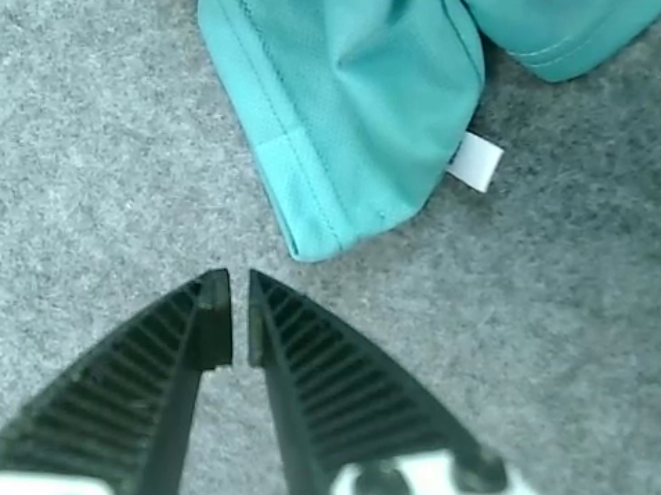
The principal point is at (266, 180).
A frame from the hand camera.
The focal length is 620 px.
With axes x forward, y right, z up, give the vector in mm that goes from the camera to the small white sewn-in tag.
177, 60, 5
